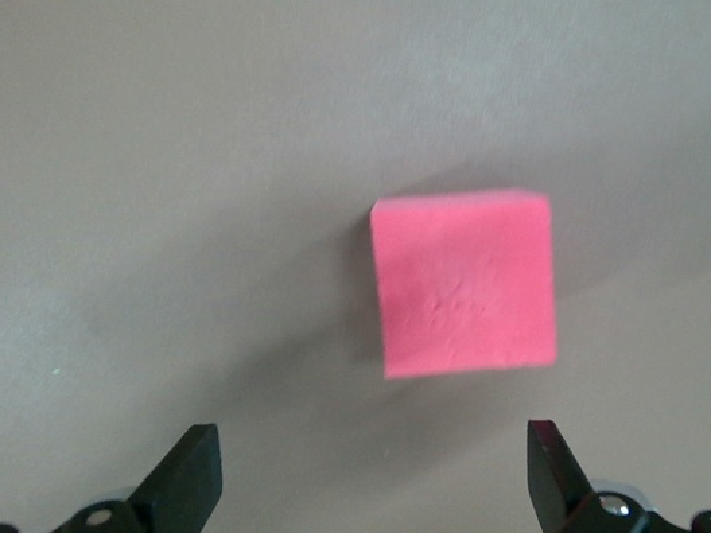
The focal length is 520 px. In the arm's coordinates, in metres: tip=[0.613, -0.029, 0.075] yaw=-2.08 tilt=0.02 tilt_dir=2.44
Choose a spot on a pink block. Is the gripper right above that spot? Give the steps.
Pink block: at (463, 260)
Spot straight below the gripper: (384, 346)
Offset right in the picture: about 0.030 m
Offset up in the picture: about 0.050 m
Picture right, in the arm's axes = (cos(yaw), sin(yaw)) = (cos(-2.08), sin(-2.08)) = (-0.487, -0.873)
Picture up, in the arm's axes = (-sin(yaw), cos(yaw)) = (0.873, -0.487)
Move = offset right * picture right + offset up * picture up = 0.030 * (-0.487, -0.873) + 0.050 * (0.873, -0.487) = (0.029, -0.051) m
Target = tip + move = (0.613, -0.029) + (0.029, -0.051) = (0.642, -0.080) m
Length of the move = sqrt(0.029^2 + (-0.051)^2) = 0.059 m
Lined up (within 0.02 m)? 0.059 >= 0.02, so no
